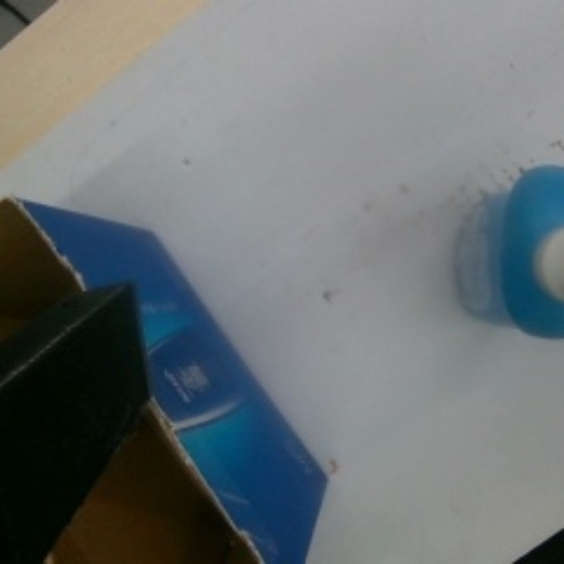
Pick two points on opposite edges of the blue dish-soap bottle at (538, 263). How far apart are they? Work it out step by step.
Real span ≈ 7.9 cm
Opposite edges: (527, 331), (554, 168)
Apparent span = sqrt((554 - 527)^2 + (331 - 168)^2) = 165 px
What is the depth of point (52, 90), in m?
0.426
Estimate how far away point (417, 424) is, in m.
0.401
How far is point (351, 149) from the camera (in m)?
0.400
